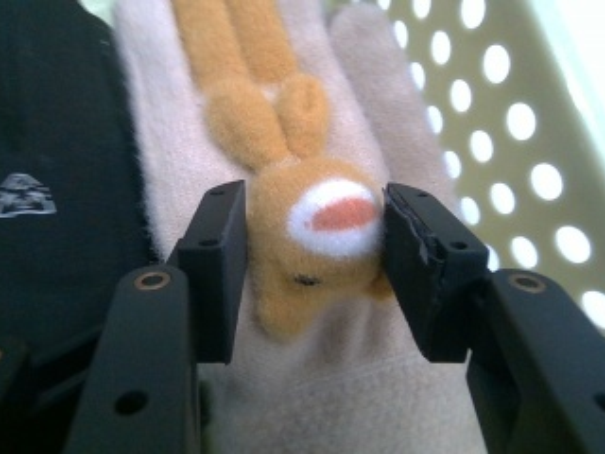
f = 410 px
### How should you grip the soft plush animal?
Gently, without tearing the fabric

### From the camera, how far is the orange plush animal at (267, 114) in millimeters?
129 mm

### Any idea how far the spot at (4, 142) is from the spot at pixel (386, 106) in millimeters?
121 mm

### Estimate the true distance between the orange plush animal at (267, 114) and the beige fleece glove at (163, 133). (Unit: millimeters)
32 mm

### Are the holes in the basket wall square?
No, they're round

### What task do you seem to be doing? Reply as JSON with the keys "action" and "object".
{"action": "grasp", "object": "plush animal"}

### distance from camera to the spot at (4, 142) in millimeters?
120 mm

